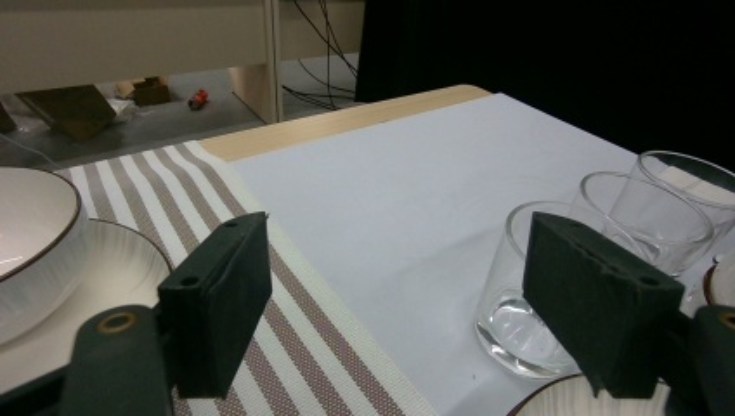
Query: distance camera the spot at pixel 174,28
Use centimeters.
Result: 135.6 cm, roughly.
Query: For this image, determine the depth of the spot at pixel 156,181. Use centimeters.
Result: 34.1 cm from the camera.
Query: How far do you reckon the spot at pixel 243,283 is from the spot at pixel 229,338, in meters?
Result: That's roughly 0.012 m.
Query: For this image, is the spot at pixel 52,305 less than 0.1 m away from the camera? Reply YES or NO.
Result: NO.
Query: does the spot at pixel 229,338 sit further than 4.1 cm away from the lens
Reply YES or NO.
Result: YES.
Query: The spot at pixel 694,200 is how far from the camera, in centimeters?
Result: Somewhere near 24.3 cm.
